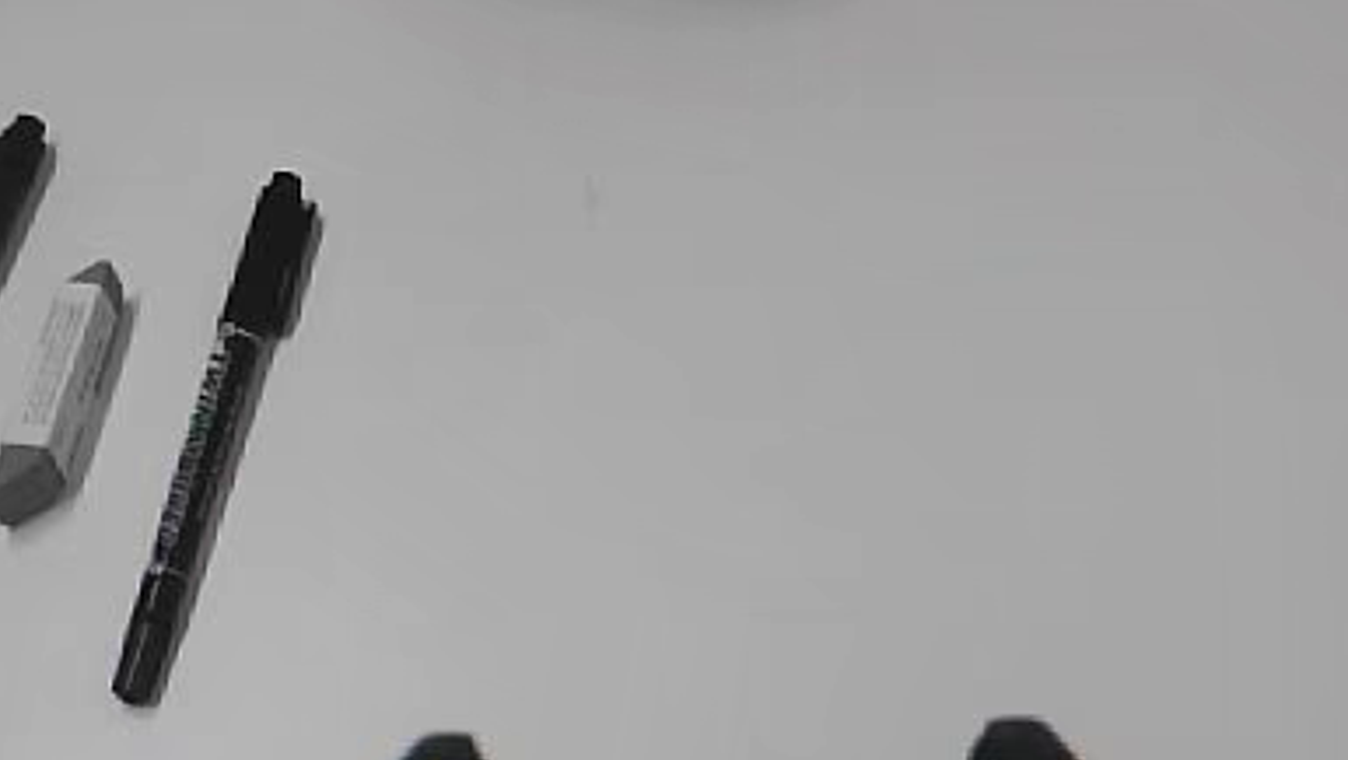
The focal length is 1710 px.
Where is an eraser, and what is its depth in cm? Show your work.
Pixel: (68, 376)
Edge pixels: (20, 524), (106, 265)
Size in the image = √((106 - 20)² + (524 - 265)²) = 273 px
True size ≈ 6.2 cm
Distance from the camera = focal length × true size / size in the image = 1710 × 6.2 / 273 = 38.8 cm
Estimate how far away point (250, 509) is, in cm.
37.8
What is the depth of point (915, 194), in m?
0.436
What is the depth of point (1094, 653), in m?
0.370
